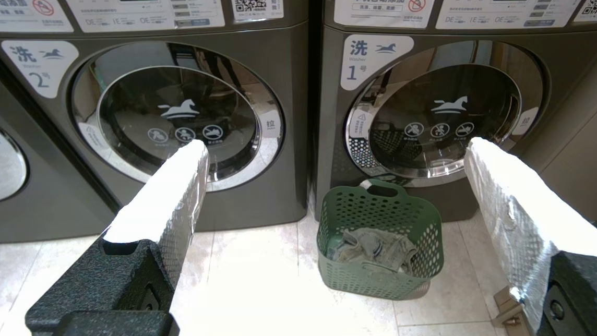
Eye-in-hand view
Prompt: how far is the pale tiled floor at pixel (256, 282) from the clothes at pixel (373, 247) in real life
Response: approx. 44.7 centimeters

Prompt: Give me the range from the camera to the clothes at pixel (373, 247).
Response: approx. 123.0 centimeters

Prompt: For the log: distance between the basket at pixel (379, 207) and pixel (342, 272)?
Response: approx. 25.7 centimeters

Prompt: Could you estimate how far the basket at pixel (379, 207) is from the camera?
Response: approx. 118.7 centimeters

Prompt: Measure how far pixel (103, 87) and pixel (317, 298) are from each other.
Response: approx. 93.3 centimeters

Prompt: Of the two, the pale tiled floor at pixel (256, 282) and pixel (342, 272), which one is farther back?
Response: the pale tiled floor at pixel (256, 282)

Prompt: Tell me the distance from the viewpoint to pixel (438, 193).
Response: approx. 117.7 centimeters

